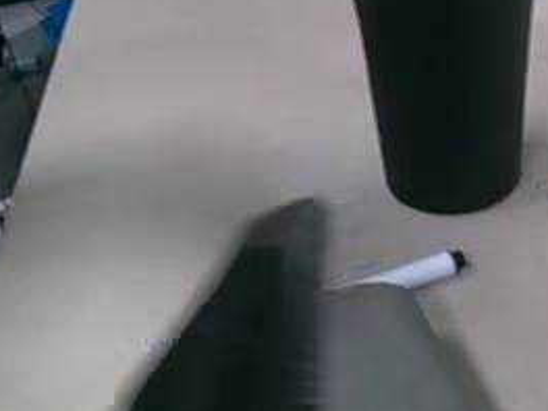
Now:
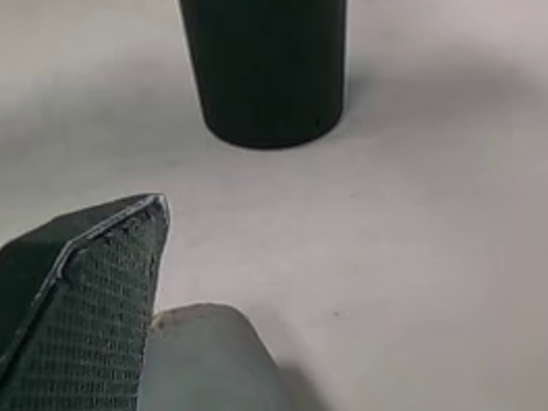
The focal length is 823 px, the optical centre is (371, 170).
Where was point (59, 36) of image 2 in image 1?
[251, 98]
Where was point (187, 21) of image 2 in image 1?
[375, 95]
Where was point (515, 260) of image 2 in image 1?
out of view
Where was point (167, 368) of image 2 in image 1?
out of view
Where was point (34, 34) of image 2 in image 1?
[229, 96]
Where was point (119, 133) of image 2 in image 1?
[309, 196]
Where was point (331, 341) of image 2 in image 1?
out of view
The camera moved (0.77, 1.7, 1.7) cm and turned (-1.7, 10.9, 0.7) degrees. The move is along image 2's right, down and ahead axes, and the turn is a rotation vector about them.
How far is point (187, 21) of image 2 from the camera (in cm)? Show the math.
In image 1: (375, 95)
Lens distortion: small
With the camera's turn undone = (375, 95) rotated by (1.7, -10.9, -0.7) degrees = (215, 70)
Shift in y = 70 − 21 = 49 px
Pixels from centre = 70 − 170 = -100 px
Depth = (focal length × move down − pixels from centre × move ahead) / shift = (823 × 1.7 − (-100) × 1.7) / 49 = (1399.1 − (-170)) / 49 = 1569.1 / 49 = 32.0 cm
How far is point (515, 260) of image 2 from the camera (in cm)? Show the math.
In image 1: out of view, so can't triangulate
Estimated depth ≈ 27.1 cm
